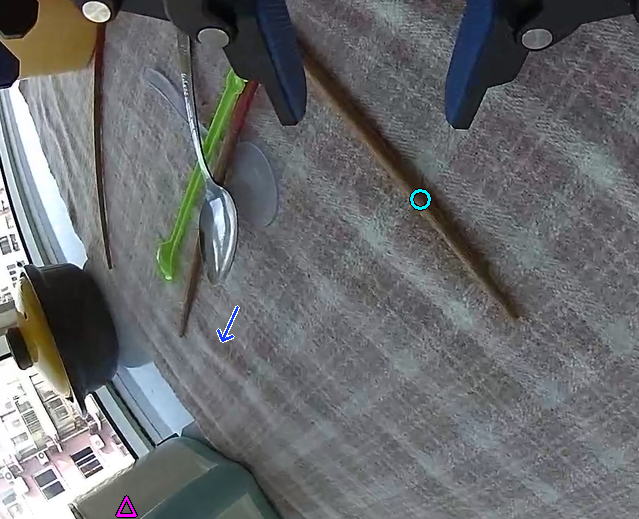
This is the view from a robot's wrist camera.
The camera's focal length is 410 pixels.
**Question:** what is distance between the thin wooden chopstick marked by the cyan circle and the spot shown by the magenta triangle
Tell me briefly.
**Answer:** 12.3 in

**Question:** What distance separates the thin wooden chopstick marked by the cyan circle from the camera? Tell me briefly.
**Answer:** Looks like 5.8 in.

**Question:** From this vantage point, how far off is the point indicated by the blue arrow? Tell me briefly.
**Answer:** That's 10.4 in.

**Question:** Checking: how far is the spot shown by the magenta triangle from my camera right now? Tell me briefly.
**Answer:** About 10.0 in from the camera.

